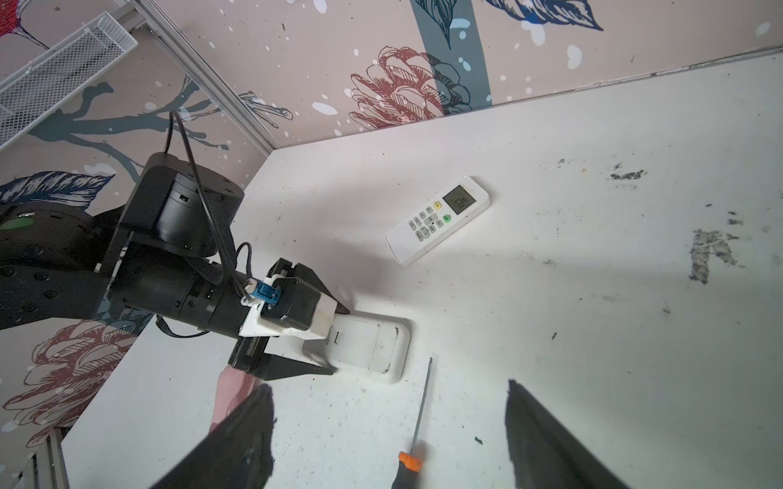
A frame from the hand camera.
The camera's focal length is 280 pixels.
| the remote seen at (x=461, y=202) length (meters) | 0.129 |
| the remote seen at (x=461, y=202) distance to camera (meters) | 0.332 |
| the screwdriver seen at (x=409, y=467) / the remote seen at (x=461, y=202) distance (meters) | 0.250 |
| the screwdriver depth (meters) | 0.214 |
